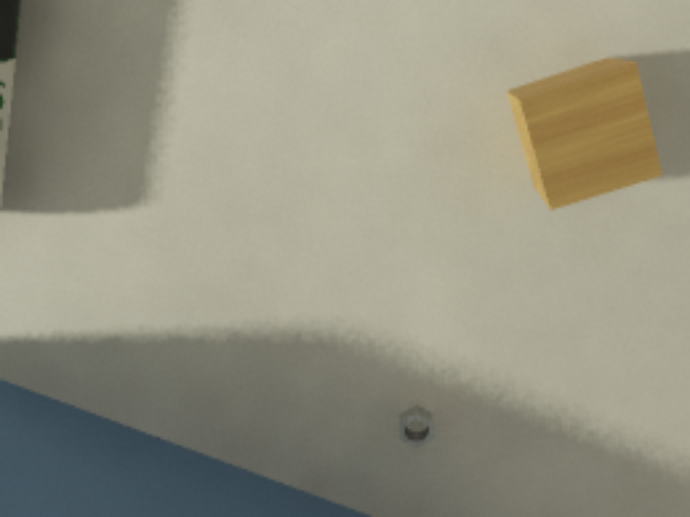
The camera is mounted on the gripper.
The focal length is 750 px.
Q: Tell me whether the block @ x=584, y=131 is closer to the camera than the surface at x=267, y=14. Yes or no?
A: Yes.
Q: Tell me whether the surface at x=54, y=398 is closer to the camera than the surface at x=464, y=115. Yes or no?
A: No.
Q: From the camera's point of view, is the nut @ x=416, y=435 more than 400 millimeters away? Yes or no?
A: No.
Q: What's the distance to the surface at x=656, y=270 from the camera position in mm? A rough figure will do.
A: 196 millimeters.
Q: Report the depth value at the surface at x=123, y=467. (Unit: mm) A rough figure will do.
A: 208 millimeters.
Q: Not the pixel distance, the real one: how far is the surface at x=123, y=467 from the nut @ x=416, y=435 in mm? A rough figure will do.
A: 80 millimeters.
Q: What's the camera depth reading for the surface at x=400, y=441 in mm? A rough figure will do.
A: 218 millimeters.
